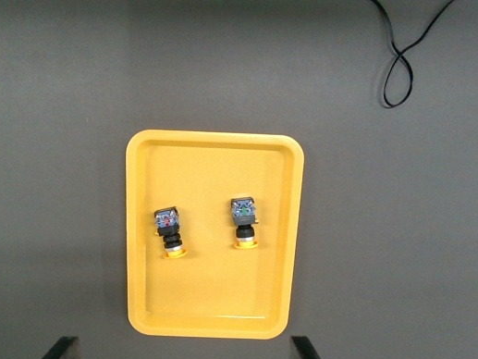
The real-world width of the yellow tray is close to 10 in.
In camera coordinates, the yellow tray has a depth of 24 in.
